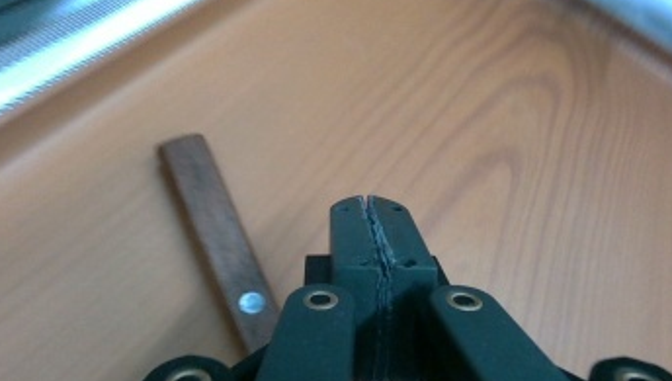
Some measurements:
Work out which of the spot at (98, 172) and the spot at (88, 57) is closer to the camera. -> spot at (98, 172)
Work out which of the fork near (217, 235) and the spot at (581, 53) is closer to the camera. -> fork near (217, 235)
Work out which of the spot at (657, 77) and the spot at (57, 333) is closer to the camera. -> spot at (57, 333)
